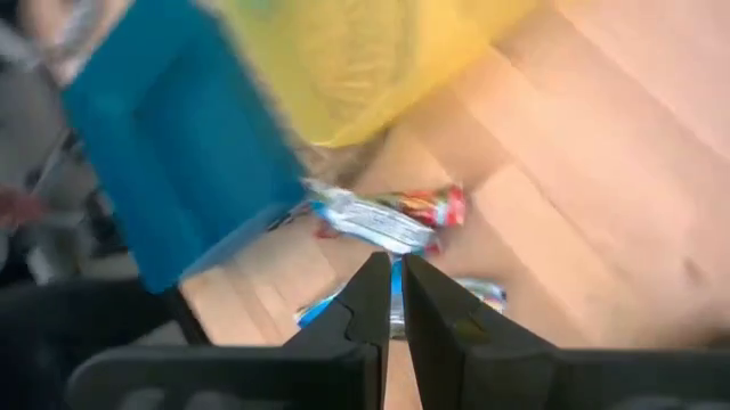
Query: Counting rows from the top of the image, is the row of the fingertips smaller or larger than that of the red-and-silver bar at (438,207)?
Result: The row number is larger for the fingertips.
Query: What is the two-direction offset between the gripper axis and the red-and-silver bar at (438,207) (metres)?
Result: To line the gripper up with the red-and-silver bar at (438,207) in its own frame, it should move 0.045 m right and 0.045 m down.
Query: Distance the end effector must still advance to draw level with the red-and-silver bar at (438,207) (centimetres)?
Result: The gripper's remaining advance to be level with the red-and-silver bar at (438,207) is 16.8 cm.
